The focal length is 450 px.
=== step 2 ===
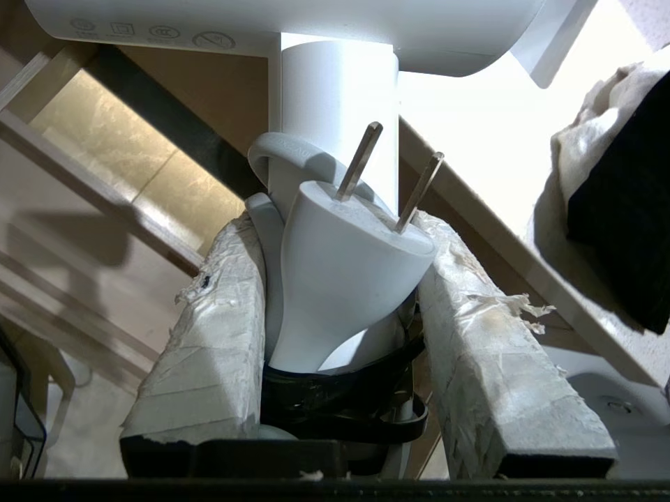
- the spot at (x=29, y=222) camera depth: 67 cm.
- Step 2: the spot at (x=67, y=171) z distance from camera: 60 cm.
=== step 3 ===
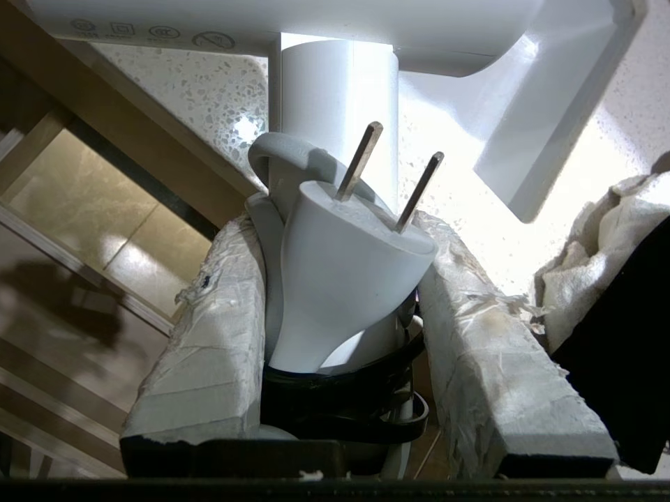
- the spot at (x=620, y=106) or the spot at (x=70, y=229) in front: The spot at (x=620, y=106).
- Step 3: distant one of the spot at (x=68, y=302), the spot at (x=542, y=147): The spot at (x=68, y=302).
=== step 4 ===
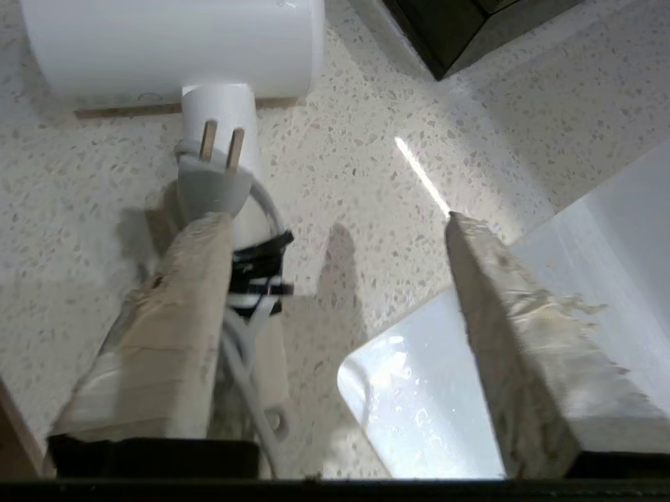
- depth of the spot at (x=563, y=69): 27 cm.
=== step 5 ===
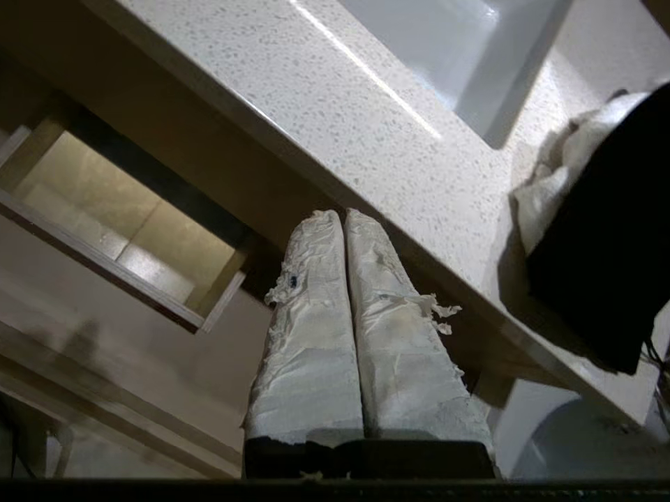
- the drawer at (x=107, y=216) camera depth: 96 cm.
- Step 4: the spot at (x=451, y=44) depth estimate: 24 cm.
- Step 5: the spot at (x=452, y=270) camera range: 41 cm.
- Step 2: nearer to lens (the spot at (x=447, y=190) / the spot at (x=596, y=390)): The spot at (x=447, y=190).
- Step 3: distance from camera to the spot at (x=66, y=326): 69 cm.
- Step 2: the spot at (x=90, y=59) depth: 72 cm.
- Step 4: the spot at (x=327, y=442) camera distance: 21 cm.
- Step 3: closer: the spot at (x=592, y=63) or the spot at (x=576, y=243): The spot at (x=576, y=243).
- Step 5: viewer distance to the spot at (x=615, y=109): 46 cm.
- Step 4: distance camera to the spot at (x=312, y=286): 22 cm.
